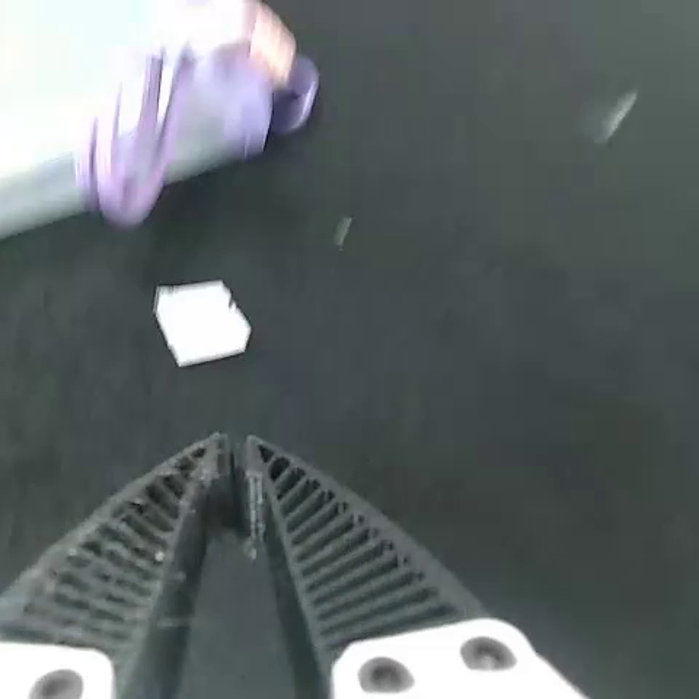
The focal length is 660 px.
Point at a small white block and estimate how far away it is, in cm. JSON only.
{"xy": [201, 322], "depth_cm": 21.5}
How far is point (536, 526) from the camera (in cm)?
20.6
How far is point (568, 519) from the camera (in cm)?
20.8
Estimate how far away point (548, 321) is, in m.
0.235
